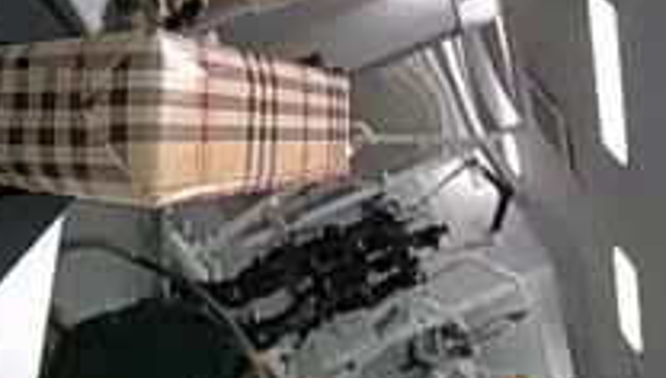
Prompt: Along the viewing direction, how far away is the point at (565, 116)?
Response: Approximately 525.2 centimeters.

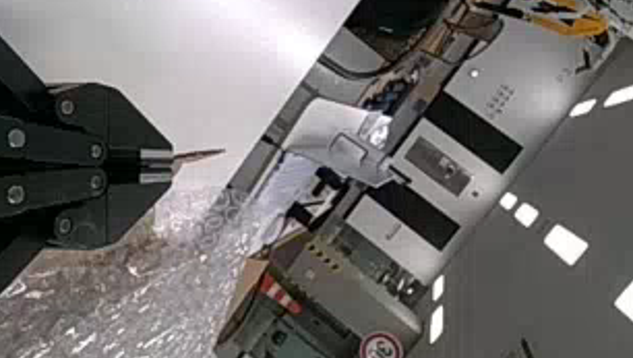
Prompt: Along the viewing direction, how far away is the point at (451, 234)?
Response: Approximately 1021.3 centimeters.

